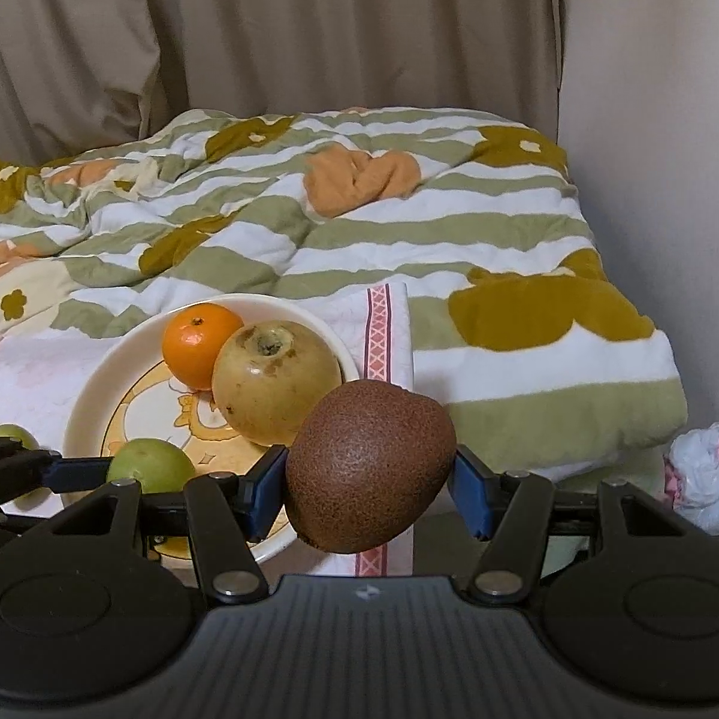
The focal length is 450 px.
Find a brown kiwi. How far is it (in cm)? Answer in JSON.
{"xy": [374, 450], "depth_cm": 11.8}
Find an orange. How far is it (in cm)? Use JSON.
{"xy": [195, 337], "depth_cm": 26.6}
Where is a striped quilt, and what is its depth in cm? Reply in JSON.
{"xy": [457, 204], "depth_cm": 72.5}
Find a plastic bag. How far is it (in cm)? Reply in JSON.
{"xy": [710, 467], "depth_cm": 45.8}
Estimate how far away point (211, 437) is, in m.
0.268
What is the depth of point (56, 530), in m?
0.063
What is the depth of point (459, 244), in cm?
66.2
